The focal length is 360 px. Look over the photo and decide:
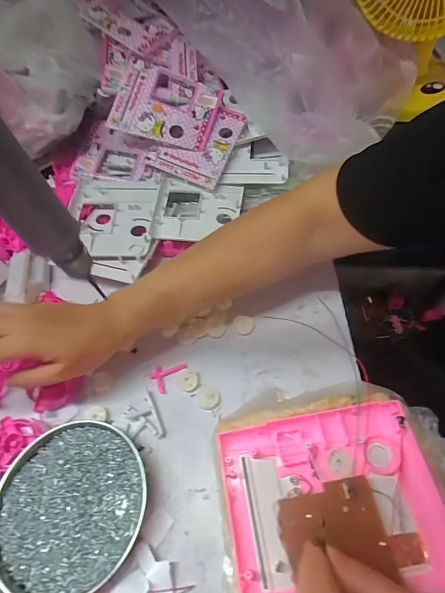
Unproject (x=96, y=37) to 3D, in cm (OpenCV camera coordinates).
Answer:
(-18.2, -37.6, 51.6)

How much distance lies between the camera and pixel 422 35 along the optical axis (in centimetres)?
52.2

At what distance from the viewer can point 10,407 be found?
38.8 centimetres

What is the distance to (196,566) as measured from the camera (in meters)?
0.297

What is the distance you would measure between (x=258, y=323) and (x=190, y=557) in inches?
9.11

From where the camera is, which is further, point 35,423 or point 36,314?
point 35,423

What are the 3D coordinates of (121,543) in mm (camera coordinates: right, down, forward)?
(-86, 210, 302)

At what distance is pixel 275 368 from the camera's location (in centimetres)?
38.5

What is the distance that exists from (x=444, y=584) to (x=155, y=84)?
645 millimetres

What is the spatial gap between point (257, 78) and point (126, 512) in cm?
53.3

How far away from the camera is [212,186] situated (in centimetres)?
50.8

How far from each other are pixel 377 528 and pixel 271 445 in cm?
9.6

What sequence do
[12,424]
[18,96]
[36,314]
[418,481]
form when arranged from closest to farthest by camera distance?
[418,481] → [36,314] → [12,424] → [18,96]

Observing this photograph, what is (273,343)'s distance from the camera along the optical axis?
0.398 meters

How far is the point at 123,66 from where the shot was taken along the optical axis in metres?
0.527

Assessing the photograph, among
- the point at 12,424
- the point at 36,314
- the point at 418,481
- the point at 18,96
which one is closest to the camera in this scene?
the point at 418,481

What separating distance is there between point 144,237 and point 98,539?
1.062 feet

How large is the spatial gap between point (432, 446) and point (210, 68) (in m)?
0.616

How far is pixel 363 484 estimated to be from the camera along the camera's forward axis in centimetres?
28.3

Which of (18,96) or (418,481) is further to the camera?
(18,96)

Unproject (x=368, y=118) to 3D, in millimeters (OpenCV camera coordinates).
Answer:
(210, -257, 513)

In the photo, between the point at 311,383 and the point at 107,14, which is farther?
the point at 107,14

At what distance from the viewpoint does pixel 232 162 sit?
1.775ft
